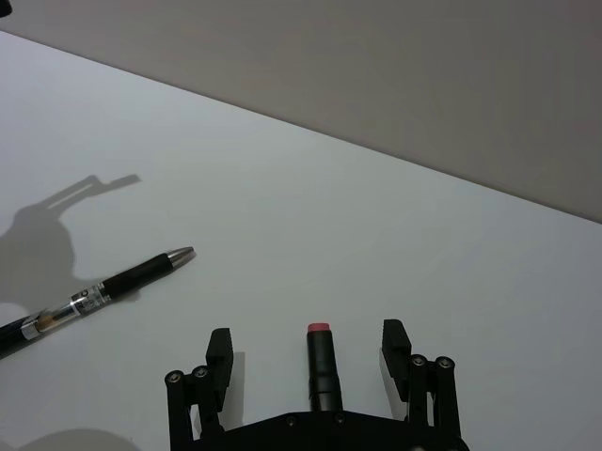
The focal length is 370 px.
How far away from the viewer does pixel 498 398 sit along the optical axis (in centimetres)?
19.7

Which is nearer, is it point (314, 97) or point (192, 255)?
point (192, 255)

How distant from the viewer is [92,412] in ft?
0.59

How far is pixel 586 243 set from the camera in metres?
0.27

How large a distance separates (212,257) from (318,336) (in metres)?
0.09

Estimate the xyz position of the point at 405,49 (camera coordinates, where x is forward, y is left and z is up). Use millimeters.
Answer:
(262, -76, 126)

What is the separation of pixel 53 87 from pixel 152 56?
102mm

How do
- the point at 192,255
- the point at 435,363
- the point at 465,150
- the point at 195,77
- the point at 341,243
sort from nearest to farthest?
the point at 435,363 → the point at 192,255 → the point at 341,243 → the point at 465,150 → the point at 195,77

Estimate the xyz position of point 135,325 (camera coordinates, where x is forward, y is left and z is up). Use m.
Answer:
(0.210, 0.093, -0.057)

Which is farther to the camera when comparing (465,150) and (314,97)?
(314,97)

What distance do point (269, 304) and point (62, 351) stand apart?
0.12m

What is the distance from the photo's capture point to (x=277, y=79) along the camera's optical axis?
33.3 cm

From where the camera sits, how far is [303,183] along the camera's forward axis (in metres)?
0.30

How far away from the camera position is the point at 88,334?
0.20m

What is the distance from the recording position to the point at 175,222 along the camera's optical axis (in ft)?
0.85

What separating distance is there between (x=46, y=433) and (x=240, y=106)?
1.004ft

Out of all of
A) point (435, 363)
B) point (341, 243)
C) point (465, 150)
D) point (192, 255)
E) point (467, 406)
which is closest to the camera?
point (435, 363)

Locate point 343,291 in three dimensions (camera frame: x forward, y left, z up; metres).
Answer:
(0.236, -0.029, -0.042)

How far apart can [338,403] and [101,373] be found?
124 mm

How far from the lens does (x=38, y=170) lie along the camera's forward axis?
28.5 cm

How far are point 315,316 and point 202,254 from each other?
0.09 m

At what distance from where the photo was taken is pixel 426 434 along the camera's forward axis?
0.11m

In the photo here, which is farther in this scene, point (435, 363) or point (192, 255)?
point (192, 255)
